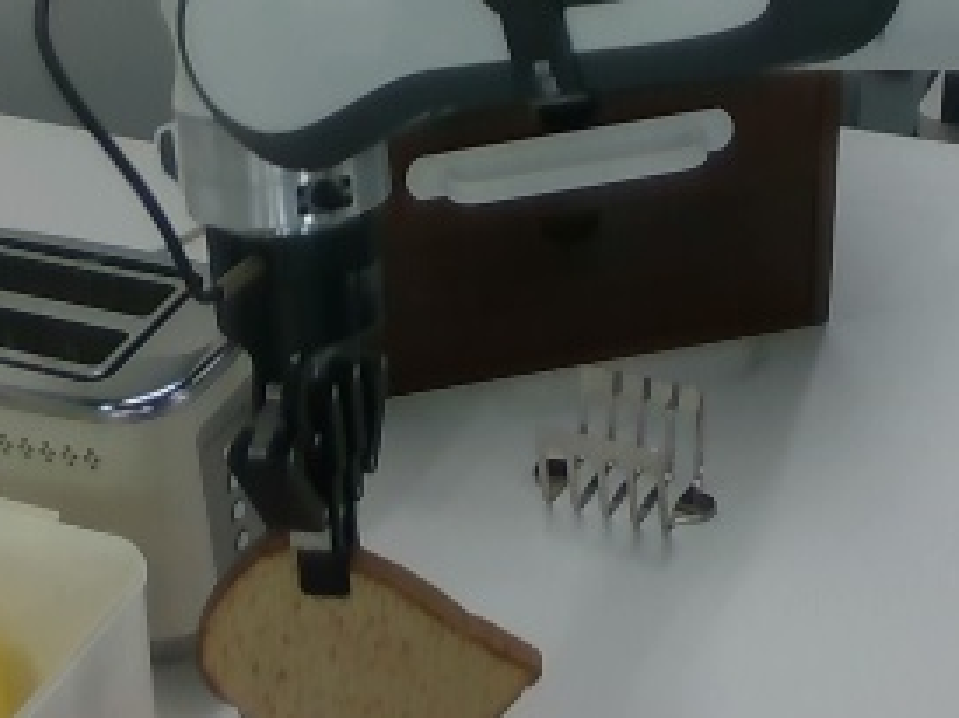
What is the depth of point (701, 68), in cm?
66.9
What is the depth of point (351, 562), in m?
0.967
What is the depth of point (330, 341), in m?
0.891
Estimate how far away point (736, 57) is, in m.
0.661
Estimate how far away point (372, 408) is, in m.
0.973
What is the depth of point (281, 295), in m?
0.883
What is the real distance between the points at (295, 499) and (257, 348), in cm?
6.6
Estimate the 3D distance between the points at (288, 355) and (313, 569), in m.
0.111
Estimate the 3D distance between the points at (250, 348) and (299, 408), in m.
0.032
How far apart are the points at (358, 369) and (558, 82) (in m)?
0.270
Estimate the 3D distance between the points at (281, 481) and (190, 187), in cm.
12.8
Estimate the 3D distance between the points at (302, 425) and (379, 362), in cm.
8.4
